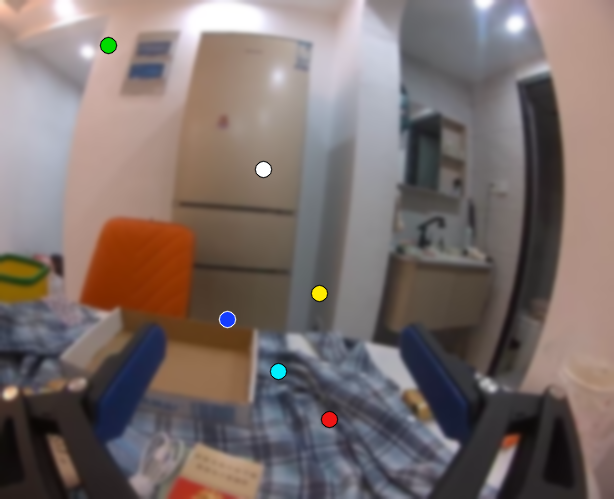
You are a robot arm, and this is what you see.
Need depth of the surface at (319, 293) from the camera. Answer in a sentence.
I'd estimate 1580 millimetres.

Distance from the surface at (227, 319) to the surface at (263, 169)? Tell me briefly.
647 millimetres

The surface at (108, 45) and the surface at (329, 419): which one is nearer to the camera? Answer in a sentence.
That would be the surface at (329, 419).

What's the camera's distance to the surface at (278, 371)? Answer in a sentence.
It's about 386 millimetres away.

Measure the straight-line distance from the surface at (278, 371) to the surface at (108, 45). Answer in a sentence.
They're about 2214 millimetres apart.

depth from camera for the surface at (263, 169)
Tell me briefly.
1093 millimetres from the camera.

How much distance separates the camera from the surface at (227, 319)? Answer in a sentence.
It's 1143 millimetres away.

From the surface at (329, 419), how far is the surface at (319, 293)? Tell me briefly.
Around 1293 millimetres.

